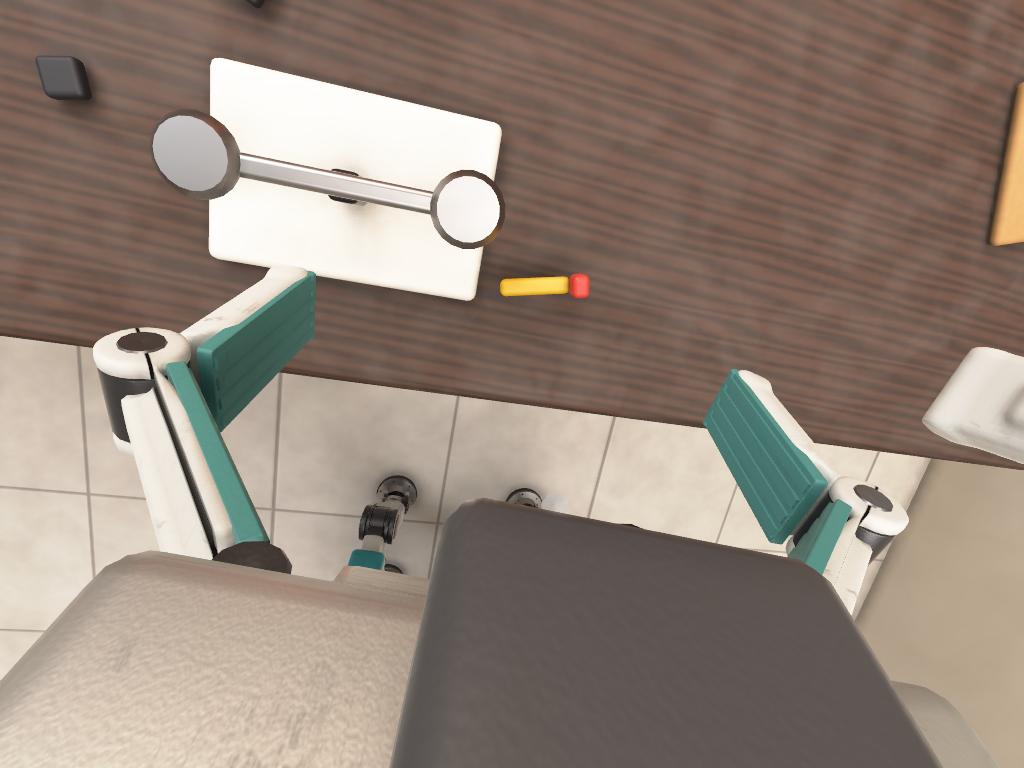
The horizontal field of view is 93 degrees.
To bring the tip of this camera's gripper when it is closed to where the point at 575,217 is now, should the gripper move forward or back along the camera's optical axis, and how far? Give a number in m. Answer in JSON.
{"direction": "forward", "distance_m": 0.185}

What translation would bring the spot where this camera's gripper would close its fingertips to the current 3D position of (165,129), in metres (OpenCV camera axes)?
(-0.181, -0.119, 0.077)

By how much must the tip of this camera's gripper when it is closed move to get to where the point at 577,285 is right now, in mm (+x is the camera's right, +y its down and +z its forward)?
(41, -56, 162)

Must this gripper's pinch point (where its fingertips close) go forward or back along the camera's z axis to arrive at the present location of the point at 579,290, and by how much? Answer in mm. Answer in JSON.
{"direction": "forward", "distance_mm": 163}

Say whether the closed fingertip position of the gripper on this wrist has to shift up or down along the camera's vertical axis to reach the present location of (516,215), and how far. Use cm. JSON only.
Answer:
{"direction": "up", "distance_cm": 11.0}

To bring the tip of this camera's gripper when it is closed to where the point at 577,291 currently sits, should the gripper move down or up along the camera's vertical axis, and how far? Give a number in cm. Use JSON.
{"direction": "up", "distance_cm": 5.2}

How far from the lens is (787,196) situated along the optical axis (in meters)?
0.373

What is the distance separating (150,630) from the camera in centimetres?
4.3

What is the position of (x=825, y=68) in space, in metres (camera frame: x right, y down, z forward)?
(0.224, -0.225, 0.349)

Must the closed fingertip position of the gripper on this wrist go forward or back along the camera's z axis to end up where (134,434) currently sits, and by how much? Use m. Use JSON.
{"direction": "back", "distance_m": 0.079}

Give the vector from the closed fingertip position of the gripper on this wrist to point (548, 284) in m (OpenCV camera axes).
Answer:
(0.022, -0.058, 0.171)

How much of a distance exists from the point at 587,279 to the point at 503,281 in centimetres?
5.8

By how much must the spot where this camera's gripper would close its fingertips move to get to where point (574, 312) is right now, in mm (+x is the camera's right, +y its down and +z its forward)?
(45, -44, 207)

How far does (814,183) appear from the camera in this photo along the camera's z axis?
0.373 metres

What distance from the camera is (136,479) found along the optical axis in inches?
44.29

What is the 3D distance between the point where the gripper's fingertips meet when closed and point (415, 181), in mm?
207

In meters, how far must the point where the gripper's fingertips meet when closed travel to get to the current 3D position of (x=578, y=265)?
0.216

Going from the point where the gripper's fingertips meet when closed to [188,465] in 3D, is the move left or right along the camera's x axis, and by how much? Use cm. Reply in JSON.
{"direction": "left", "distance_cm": 5.9}
